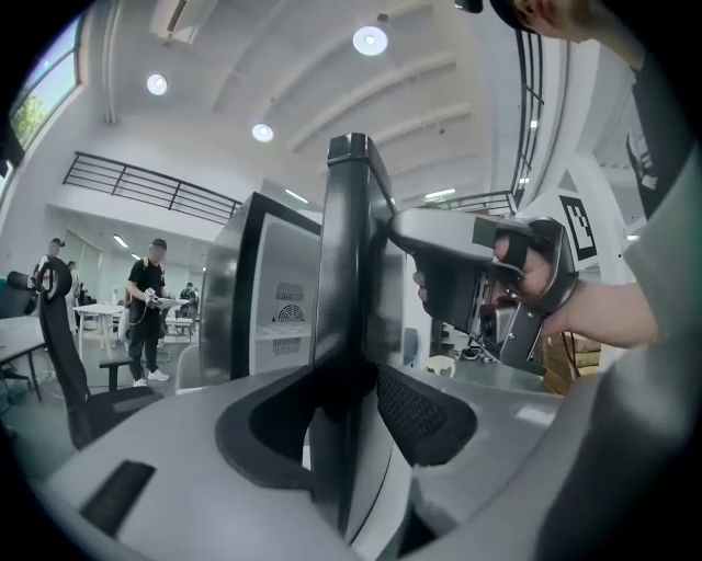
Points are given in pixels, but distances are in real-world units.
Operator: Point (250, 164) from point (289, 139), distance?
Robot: 4.7 feet
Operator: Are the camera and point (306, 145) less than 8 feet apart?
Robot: Nope.
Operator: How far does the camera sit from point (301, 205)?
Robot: Approximately 17.3 feet.
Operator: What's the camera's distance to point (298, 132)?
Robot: The depth is 12.4 feet.
